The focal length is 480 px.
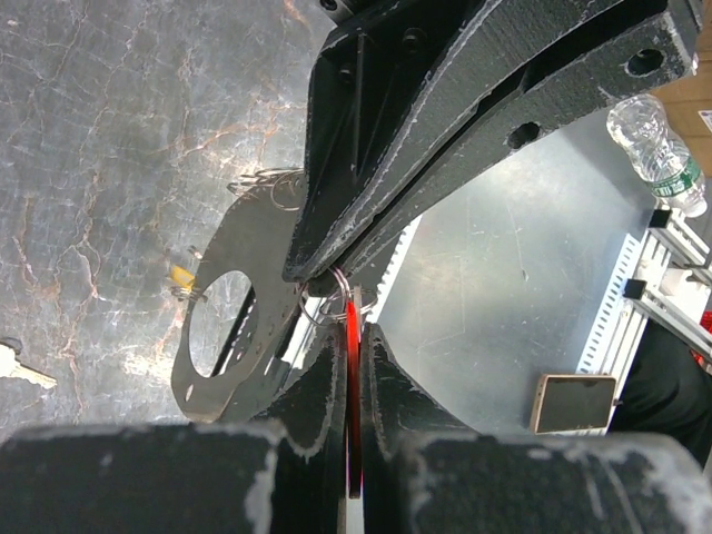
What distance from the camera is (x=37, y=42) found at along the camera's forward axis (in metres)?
0.324

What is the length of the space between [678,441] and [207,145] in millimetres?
910

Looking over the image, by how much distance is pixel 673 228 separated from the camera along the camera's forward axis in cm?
69.2

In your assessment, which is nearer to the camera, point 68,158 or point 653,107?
point 68,158

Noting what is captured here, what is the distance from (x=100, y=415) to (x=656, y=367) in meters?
0.801

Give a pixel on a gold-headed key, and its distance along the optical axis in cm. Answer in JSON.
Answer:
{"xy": [180, 275], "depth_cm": 38.8}

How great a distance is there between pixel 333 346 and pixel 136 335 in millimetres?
312

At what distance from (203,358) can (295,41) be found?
280mm

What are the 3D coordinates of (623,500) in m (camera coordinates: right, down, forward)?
(0.017, 0.015, 0.030)

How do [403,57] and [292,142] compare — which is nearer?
[403,57]

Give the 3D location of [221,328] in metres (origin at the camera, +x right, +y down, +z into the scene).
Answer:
(-0.114, 0.052, 0.410)

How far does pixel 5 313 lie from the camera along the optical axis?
1.093 feet

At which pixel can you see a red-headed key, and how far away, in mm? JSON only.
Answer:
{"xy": [352, 367], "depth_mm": 104}

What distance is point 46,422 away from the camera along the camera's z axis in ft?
1.159

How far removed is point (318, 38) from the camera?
1.382ft

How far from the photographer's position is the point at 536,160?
1.865ft

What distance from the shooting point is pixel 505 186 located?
549mm

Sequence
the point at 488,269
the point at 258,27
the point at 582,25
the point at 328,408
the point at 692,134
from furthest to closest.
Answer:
the point at 692,134, the point at 488,269, the point at 258,27, the point at 582,25, the point at 328,408

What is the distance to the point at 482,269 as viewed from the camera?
545 mm
